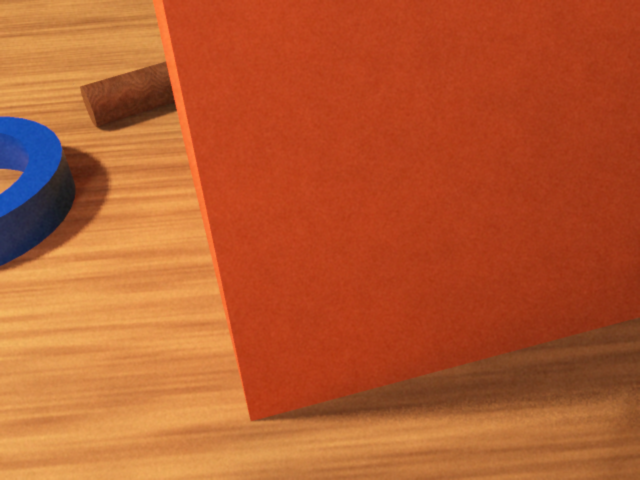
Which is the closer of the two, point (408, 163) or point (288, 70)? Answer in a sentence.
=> Measured from the camera, the closer of point (408, 163) and point (288, 70) is point (288, 70).
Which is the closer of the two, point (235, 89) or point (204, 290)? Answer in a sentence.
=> Measured from the camera, the closer of point (235, 89) and point (204, 290) is point (235, 89).
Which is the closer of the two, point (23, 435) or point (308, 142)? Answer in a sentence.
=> Measured from the camera, the closer of point (23, 435) and point (308, 142) is point (308, 142).
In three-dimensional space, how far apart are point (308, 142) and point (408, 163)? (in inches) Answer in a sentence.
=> The actual distance between point (308, 142) and point (408, 163) is close to 1.2 inches.
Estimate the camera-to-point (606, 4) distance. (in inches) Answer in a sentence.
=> From where the picture was taken, point (606, 4) is about 6.9 inches away.
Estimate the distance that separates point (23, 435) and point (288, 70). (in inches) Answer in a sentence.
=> The vector from point (23, 435) to point (288, 70) has a length of 6.7 inches.
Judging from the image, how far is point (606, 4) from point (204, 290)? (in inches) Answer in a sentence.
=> From point (606, 4) to point (204, 290) it is 7.6 inches.
